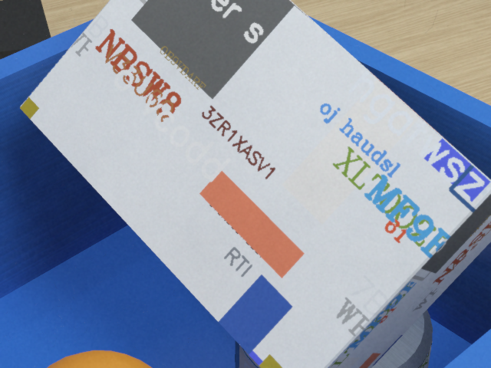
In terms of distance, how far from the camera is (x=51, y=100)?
46.9 centimetres

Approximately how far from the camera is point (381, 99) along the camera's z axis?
1.375 ft

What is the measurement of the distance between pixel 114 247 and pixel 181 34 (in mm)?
171

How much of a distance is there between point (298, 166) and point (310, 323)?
0.187 feet

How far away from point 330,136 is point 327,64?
27mm

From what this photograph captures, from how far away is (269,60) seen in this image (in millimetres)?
437

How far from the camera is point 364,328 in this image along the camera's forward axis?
0.41 meters

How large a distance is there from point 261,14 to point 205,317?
0.17 m

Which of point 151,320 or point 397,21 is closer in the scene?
point 151,320

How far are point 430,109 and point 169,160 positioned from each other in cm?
12.0

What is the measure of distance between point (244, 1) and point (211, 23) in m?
0.01

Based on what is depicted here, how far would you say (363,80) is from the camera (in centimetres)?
42.3

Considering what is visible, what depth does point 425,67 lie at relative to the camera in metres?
0.74

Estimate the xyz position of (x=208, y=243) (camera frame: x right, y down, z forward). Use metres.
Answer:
(-0.014, 0.022, 0.436)

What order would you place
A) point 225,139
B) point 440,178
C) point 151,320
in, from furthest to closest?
point 151,320 → point 225,139 → point 440,178

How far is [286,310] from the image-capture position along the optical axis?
0.42m

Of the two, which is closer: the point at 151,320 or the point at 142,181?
the point at 142,181

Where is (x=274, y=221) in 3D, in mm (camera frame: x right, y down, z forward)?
(10, 14, 428)

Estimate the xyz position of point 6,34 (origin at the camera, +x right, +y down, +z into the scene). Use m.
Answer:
(-0.145, -0.090, 0.711)

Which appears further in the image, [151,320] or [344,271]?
[151,320]

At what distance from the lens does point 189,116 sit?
1.463 ft

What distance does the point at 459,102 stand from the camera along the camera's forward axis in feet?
1.61

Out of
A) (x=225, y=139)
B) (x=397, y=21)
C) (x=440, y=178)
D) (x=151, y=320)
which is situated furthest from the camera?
(x=397, y=21)
